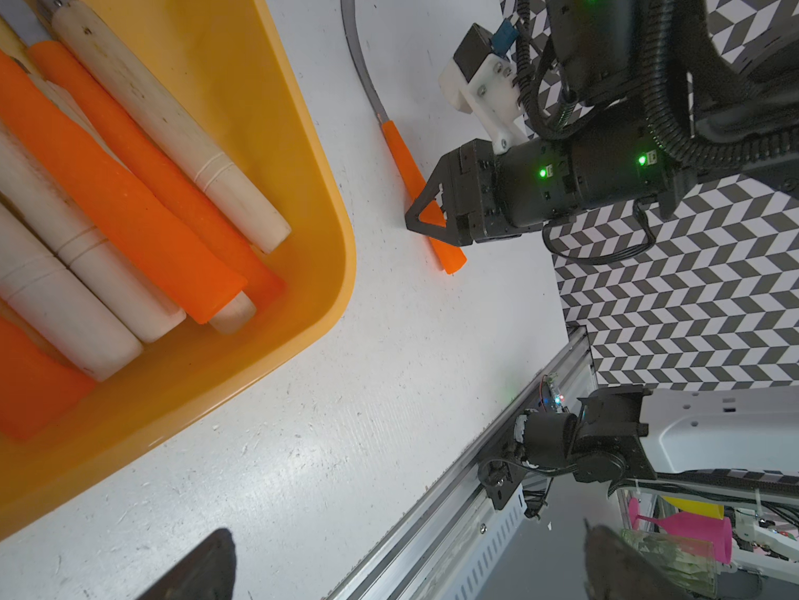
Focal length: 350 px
How far forward of the tool tip is the orange handle at <126, 210>, along the tool axis? Round it.

9 cm

How deep is the orange-handled sickle at <136, 151> relative to the fingertips, in the gripper's pointing direction? Round it.

13 cm

Give the lateral move that would center the gripper on the orange-handled sickle at <136, 151>. Round it.

left 12 cm

In the wrist camera image, does the gripper need to move up or down to point straight at the orange handle at <126, 210>?

up

Is the orange handle at <126, 210> on the gripper's right or left side?

left

